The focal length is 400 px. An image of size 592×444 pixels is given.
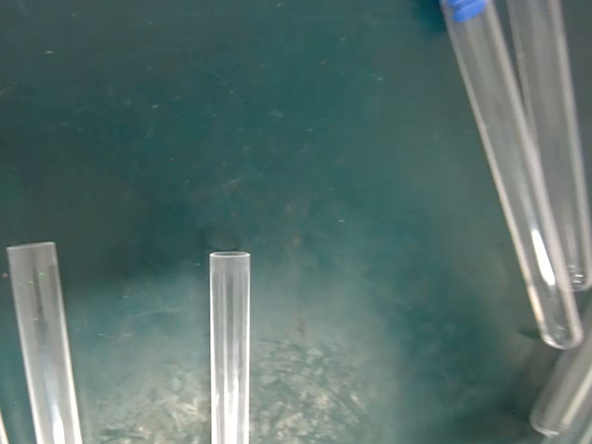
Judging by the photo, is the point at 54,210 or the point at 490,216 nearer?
the point at 54,210

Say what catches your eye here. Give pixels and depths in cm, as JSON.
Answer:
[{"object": "stoppered tube", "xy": [504, 151], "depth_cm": 18.8}]

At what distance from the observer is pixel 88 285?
13.5 cm

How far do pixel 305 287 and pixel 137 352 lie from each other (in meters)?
0.070

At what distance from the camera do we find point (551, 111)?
19.4cm

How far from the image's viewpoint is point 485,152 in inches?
7.30

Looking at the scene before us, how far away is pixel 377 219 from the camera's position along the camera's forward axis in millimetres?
171

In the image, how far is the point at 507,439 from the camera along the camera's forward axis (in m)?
0.194

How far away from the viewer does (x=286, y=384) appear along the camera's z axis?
16.0 centimetres

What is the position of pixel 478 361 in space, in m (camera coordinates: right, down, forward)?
(0.078, 0.058, 0.188)

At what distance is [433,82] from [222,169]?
91 millimetres

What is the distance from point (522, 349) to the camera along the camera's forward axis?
0.639ft

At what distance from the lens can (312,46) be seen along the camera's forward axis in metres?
0.161

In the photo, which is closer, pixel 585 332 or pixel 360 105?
pixel 360 105

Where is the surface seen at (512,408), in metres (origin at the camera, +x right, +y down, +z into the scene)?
(0.096, 0.080, 0.194)

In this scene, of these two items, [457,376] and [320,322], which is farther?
[457,376]

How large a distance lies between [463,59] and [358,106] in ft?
0.156

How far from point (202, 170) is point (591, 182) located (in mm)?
170
